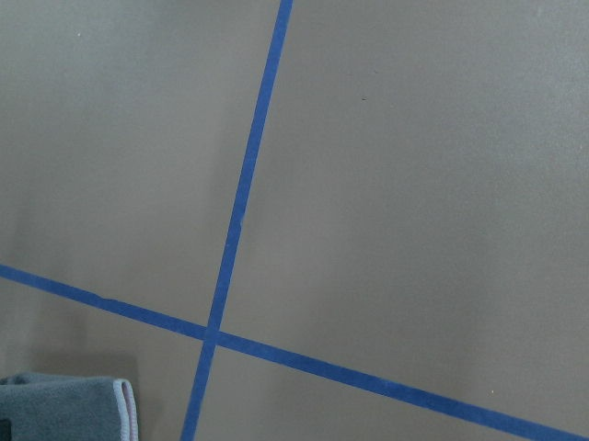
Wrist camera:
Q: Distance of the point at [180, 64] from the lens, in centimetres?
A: around 34.8 cm
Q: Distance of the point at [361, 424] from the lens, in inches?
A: around 10.8 in
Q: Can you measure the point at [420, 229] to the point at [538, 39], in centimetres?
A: around 14.7 cm
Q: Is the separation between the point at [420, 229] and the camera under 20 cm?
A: no
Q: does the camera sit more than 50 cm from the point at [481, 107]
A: no
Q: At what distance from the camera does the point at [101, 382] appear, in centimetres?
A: around 27.0 cm
